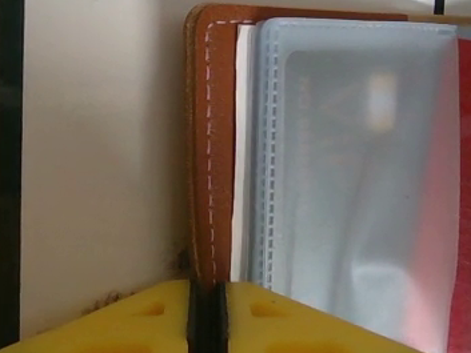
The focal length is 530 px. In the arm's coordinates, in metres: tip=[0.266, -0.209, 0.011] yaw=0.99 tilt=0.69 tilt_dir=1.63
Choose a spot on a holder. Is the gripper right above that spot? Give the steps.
Holder: at (207, 165)
Going straight down, the gripper lands at: (209, 306)
Error right in the picture ≈ -0.003 m
Error up in the picture ≈ 0.027 m
Picture right, in the arm's axes = (cos(yaw), sin(yaw)) = (cos(0.99), sin(0.99)) = (0.549, 0.836)
Picture up, in the arm's axes = (-sin(yaw), cos(yaw)) = (-0.836, 0.549)
Move = error right × picture right + error up × picture up = -0.003 × (0.549, 0.836) + 0.027 × (-0.836, 0.549) = (-0.024, 0.012) m
New position = tip + move = (0.266, -0.209) + (-0.024, 0.012) = (0.242, -0.197) m
Distance to move = √((-0.024)² + 0.012²) = 0.027 m
Lined up (within 0.02 m)? 0.027 ≥ 0.02, so no
